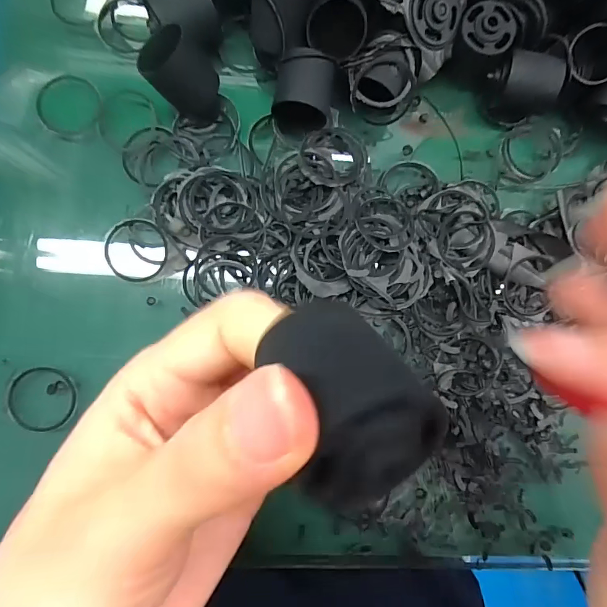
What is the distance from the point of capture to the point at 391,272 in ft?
0.709

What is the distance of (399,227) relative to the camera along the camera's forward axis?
22.6cm

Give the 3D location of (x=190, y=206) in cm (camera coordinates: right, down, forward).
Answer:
(-6.0, -5.2, 21.9)

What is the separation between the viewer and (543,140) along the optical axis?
0.246 metres

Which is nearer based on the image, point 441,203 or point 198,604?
point 198,604

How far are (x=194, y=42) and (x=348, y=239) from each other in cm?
12.5

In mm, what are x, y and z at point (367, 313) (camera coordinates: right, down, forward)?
(37, 5, 230)

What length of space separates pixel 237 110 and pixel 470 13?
0.136 m

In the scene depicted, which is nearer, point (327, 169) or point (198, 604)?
point (198, 604)

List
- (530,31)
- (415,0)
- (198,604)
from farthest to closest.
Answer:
1. (530,31)
2. (415,0)
3. (198,604)

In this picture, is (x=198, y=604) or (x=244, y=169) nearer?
(x=198, y=604)

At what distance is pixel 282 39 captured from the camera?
209mm

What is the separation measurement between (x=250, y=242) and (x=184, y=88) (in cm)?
8.3

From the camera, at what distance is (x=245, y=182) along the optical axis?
22.4 centimetres

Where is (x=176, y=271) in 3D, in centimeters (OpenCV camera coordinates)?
(-7.0, -1.8, 22.7)

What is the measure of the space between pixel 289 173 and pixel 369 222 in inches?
2.08

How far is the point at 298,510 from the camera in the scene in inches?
8.77

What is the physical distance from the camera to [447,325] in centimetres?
22.7

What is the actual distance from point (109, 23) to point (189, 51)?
72 mm

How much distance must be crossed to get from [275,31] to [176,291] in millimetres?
146

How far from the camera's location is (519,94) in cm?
22.0

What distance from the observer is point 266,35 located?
0.217m

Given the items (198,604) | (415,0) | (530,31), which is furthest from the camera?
(530,31)
